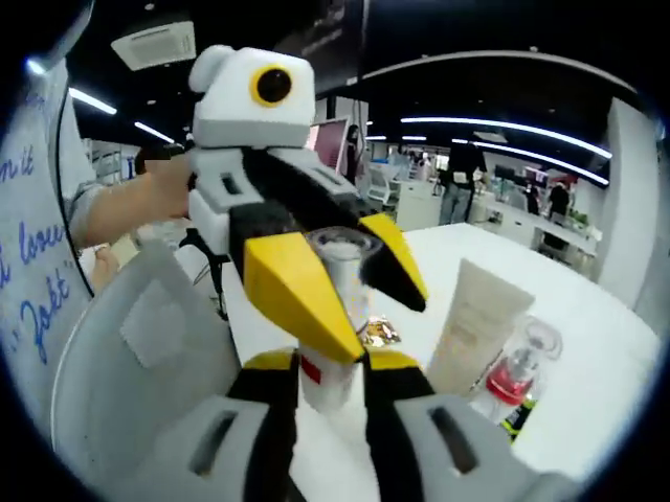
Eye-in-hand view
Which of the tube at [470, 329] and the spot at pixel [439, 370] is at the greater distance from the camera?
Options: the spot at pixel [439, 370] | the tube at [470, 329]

the spot at pixel [439, 370]

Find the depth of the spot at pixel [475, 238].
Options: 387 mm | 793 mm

793 mm

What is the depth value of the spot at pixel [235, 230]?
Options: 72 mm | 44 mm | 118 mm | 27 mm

72 mm

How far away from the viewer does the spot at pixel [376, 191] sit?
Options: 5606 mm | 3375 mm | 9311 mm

3375 mm

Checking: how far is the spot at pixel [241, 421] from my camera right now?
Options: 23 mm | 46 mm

46 mm

